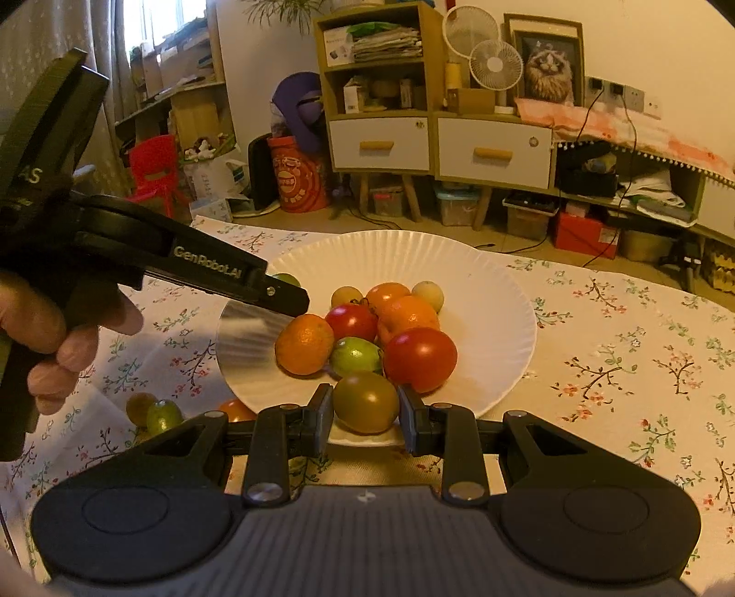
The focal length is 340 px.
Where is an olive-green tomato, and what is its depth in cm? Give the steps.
Pixel: (366, 401)
Edge pixels: (366, 372), (366, 433)
Span in the image = 433 - 372 = 61 px
Real span ≈ 2.6 cm
Distance = focal length * real span / span in the image = 340 * 2.6 / 61 = 14.5 cm
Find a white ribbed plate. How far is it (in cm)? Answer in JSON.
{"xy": [488, 318], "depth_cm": 22.1}
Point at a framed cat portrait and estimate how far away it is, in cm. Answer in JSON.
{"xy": [550, 46], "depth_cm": 77.1}
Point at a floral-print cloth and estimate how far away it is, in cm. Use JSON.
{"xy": [631, 368], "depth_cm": 19.1}
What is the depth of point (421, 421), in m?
0.105
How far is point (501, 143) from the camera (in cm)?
87.7
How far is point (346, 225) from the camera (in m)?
1.236
